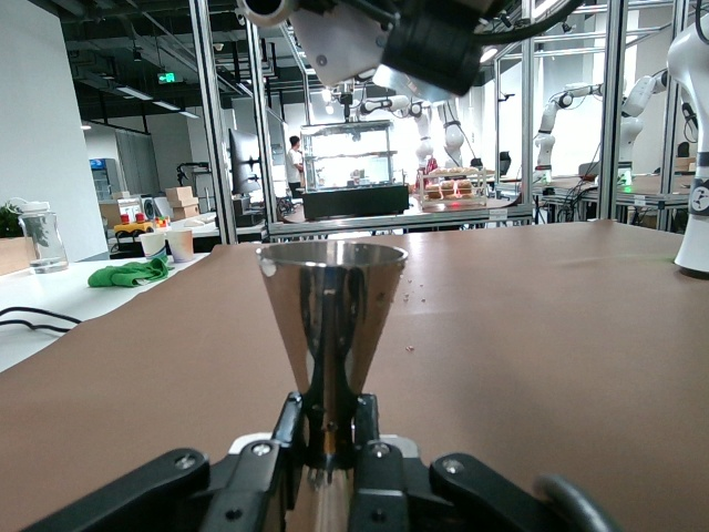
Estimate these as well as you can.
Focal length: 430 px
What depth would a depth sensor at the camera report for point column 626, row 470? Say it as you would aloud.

Twenty-seven centimetres

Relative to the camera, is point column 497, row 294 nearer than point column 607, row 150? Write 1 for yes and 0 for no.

1

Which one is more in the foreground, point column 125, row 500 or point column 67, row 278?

Point column 125, row 500

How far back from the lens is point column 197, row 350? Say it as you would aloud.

Fifty-two centimetres

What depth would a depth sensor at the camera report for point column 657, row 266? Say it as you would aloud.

Seventy-three centimetres

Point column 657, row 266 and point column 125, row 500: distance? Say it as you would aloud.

Eighty-six centimetres

